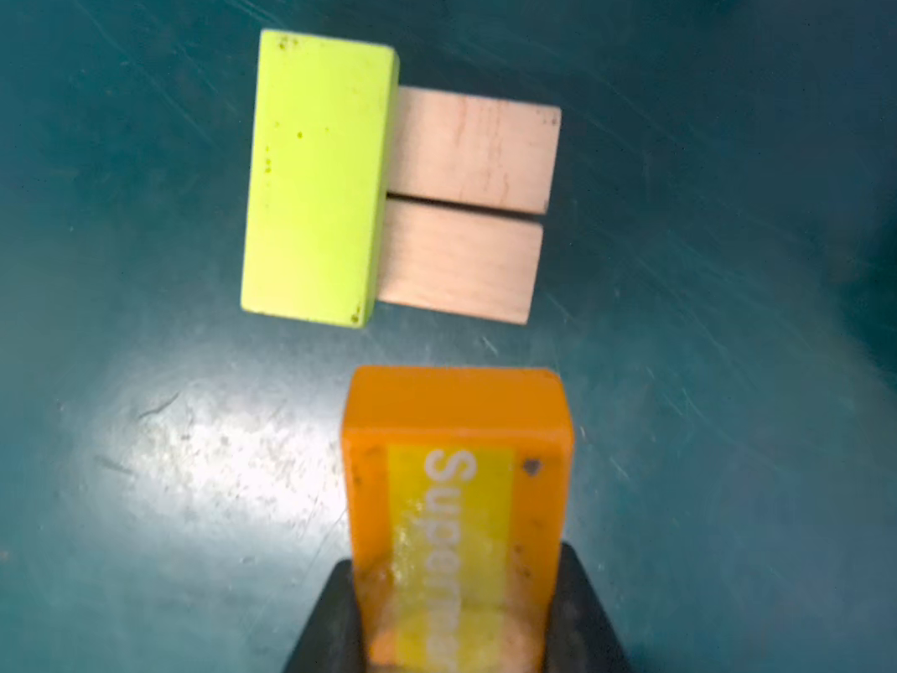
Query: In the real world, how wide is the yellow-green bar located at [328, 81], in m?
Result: 0.030
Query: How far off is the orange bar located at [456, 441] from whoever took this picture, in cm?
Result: 7.1
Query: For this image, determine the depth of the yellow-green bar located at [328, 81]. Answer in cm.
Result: 12.5
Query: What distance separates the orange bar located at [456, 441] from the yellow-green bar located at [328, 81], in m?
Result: 0.084
